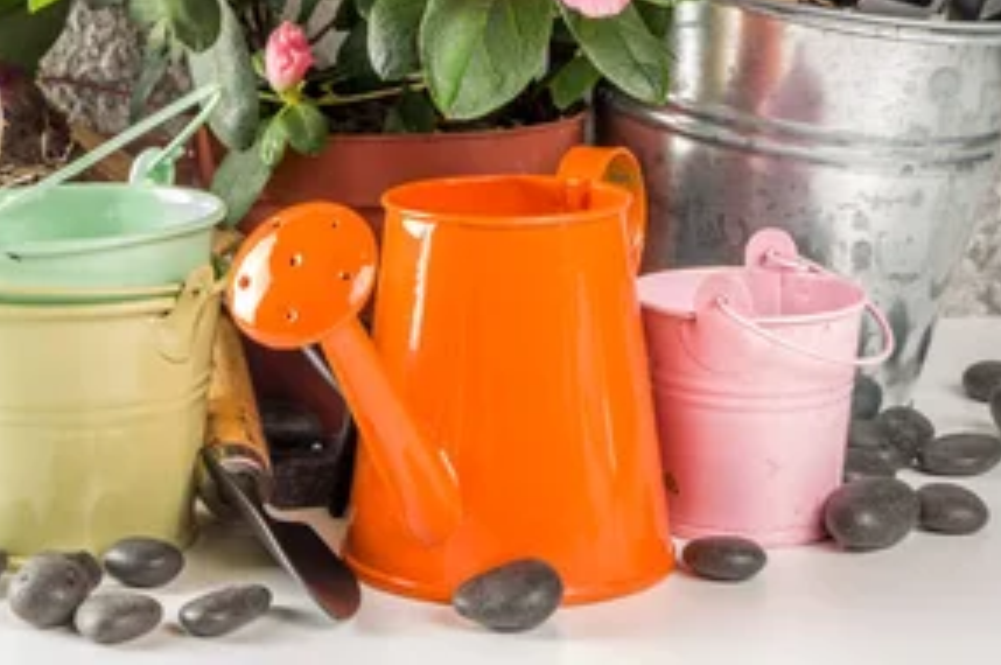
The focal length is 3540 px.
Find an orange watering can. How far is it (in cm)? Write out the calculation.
Pixel: (481, 372)
Edges: (386, 197), (603, 596)
Span in pixels = √((603 − 386)² + (596 − 197)²) = 454 px
Actual span ≈ 15.6 cm
Depth = focal length × actual span ÷ span in pixels = 3540 × 15.6 ÷ 454 = 121.6 cm
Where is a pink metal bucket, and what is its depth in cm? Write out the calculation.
Pixel: (754, 390)
Edges: (747, 537), (768, 229)
Span in pixels = √((768 − 747)² + (537 − 229)²) = 309 px
Actual span ≈ 11.2 cm
Depth = focal length × actual span ÷ span in pixels = 3540 × 11.2 ÷ 309 = 128.3 cm
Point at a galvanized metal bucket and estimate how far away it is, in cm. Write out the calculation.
Pixel: (831, 145)
Edges: (600, 124), (995, 159)
Span in pixels = √((995 − 600)² + (159 − 124)²) = 397 px
Actual span ≈ 15.5 cm
Depth = focal length × actual span ÷ span in pixels = 3540 × 15.5 ÷ 397 = 138.2 cm
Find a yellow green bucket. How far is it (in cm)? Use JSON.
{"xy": [68, 414], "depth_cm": 123.2}
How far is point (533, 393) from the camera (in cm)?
121.5
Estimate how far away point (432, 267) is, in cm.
122.6
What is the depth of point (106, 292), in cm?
122.8
